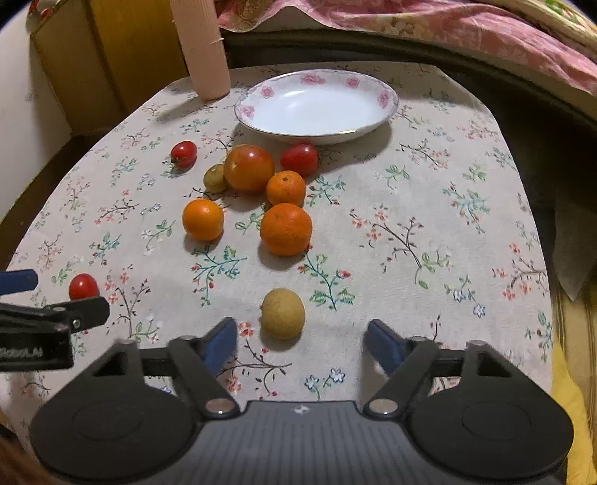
Prompt: Is the yellow-brown round fruit @ (282, 313) set back farther from the camera than the large tomato @ (249, 169)?
Response: no

Prompt: Is the camera closer to point (128, 49) than to the tablecloth @ (466, 208)?
Response: no

Prompt: Now determine: point (210, 133) or point (130, 238), which is farther from the camera?
Response: point (210, 133)

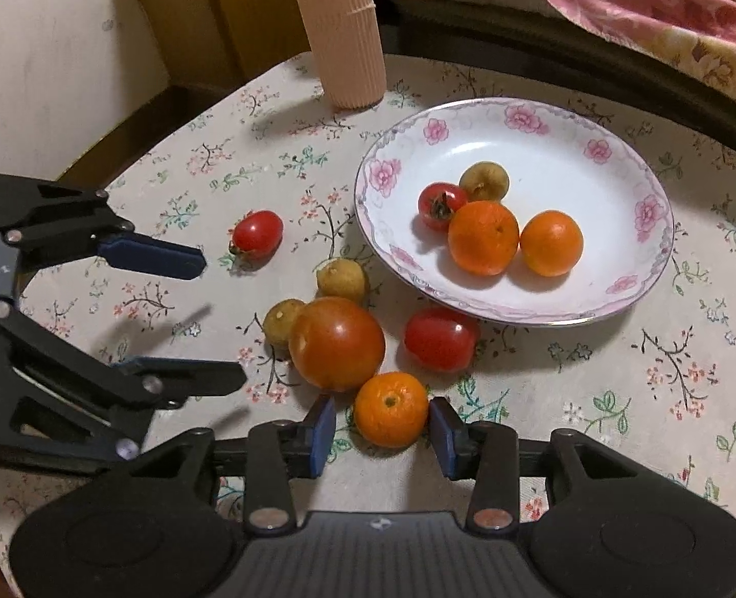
Prompt: Is the white floral-rimmed plate @ (626, 288) set back farther from the camera than the ribbed pink cylinder @ (342, 32)?
Response: no

Prompt: Is the camera closer to the big orange-red tomato @ (337, 343) than to point (537, 173)?
Response: yes

Prompt: Now determine: point (518, 166) or point (528, 501), which is farther from the camera?
Response: point (518, 166)

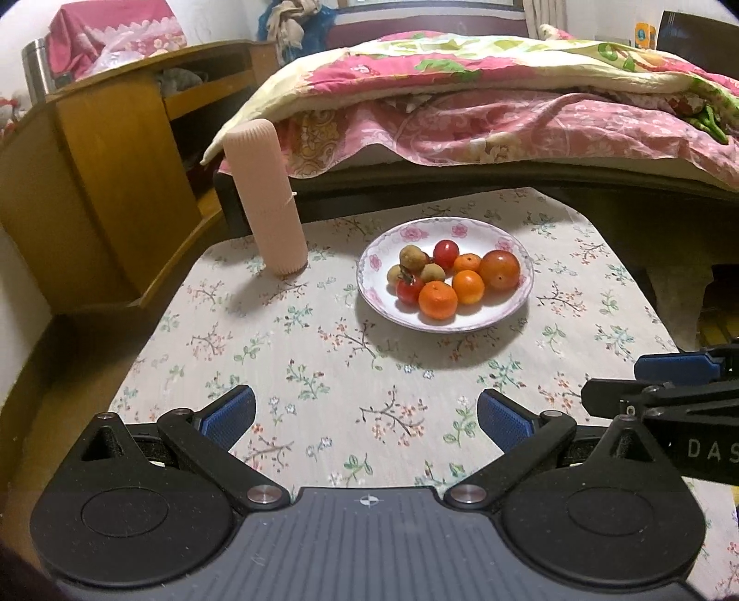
Prompt: Is the tall pink ribbed cylinder @ (266, 197) set back farther from the camera than the wooden cabinet @ (111, 171)?
Response: no

Prompt: Is the camera closer to point (236, 70) than to point (307, 37)?
Response: yes

Prompt: Now determine: the pink floral quilt @ (485, 107) or the large red-orange tomato @ (500, 269), which is farther from the camera?
Response: the pink floral quilt

